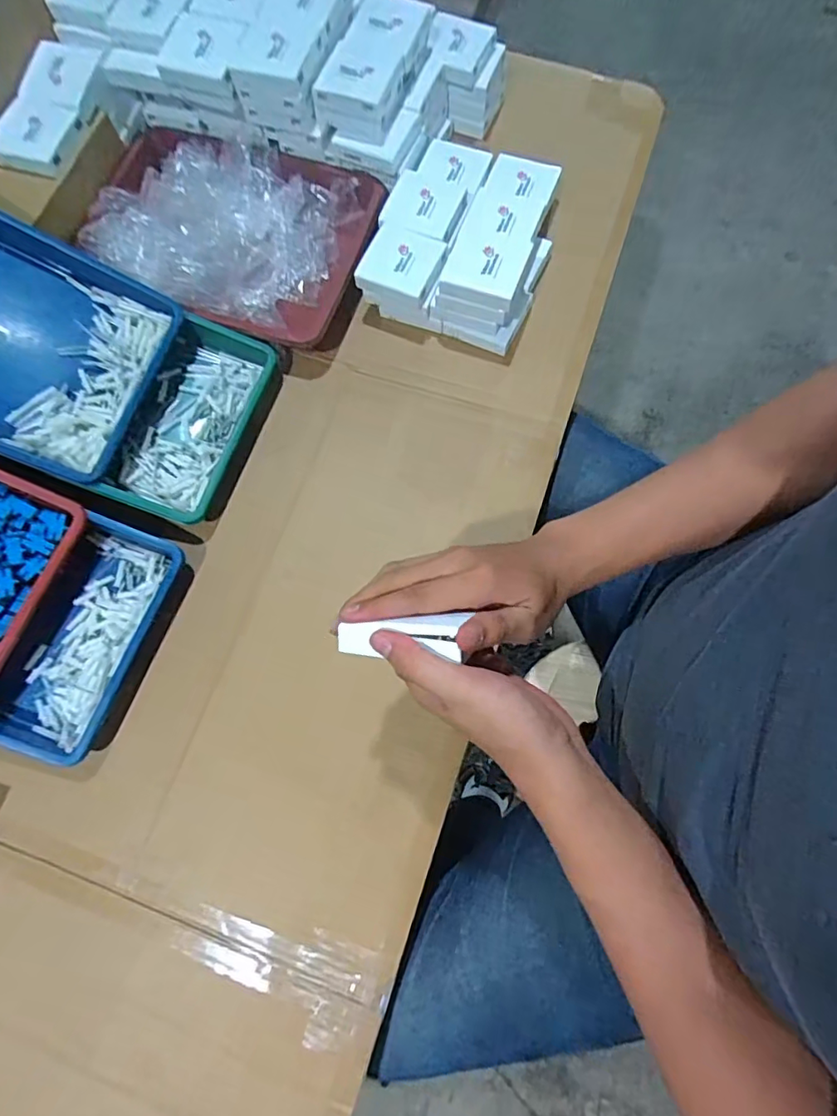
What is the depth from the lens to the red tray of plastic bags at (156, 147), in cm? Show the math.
Edge pixels: (109, 180), (357, 262)
Actual size across the view ~ 33.4 cm
Size in the image = sqrt((357 - 109)**2 + (262 - 180)**2) = 261 px
Focal length ~ 530 px
Depth = focal length * actual size / size in the image = 530 * 33.4 / 261 = 67.8 cm
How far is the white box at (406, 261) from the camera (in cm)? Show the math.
Edge pixels: (406, 229), (377, 306)
Actual size across the view ~ 9.9 cm
Size in the image = sqrt((406 - 377)**2 + (306 - 229)**2) = 82 px
Depth = focal length * actual size / size in the image = 530 * 9.9 / 82 = 64.0 cm
